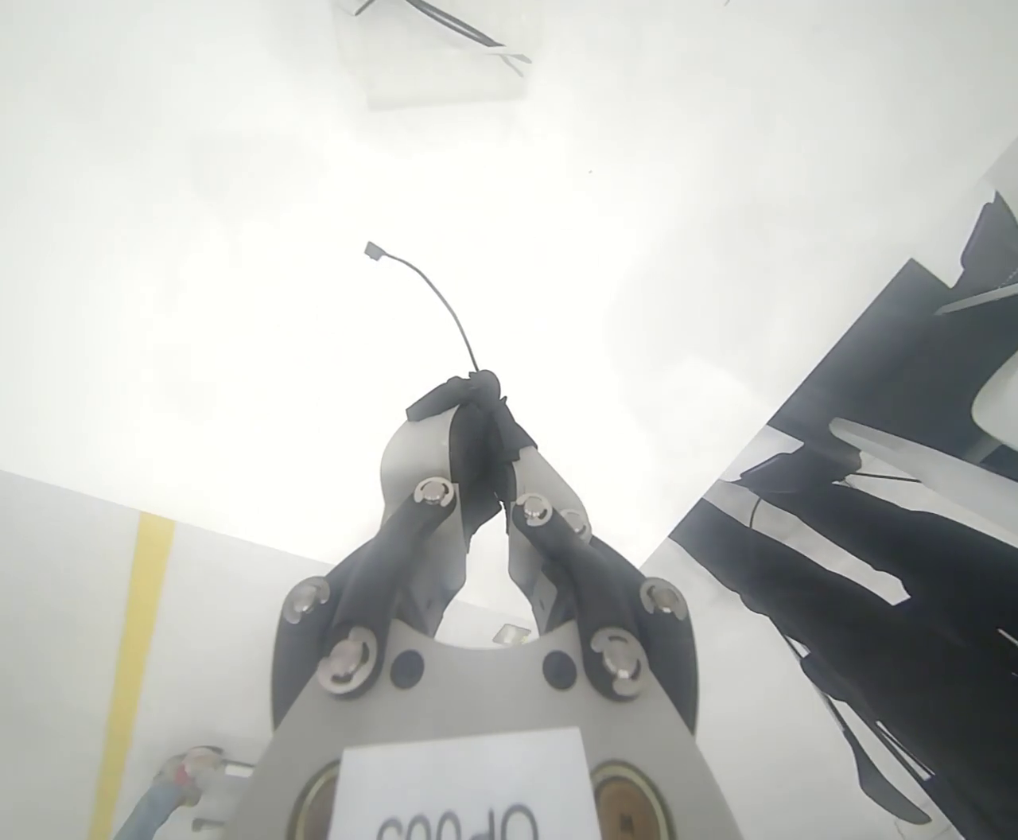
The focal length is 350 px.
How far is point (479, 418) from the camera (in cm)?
12.0
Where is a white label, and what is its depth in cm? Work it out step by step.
Pixel: (514, 786)
Endpoints: (338, 783), (590, 783)
Apparent size = 590 - 338 = 252 px
Actual size ≈ 3.4 cm
Depth = focal length × actual size / apparent size = 350 × 3.4 / 252 = 4.7 cm
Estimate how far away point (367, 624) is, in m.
0.064
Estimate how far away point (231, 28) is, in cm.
18.6
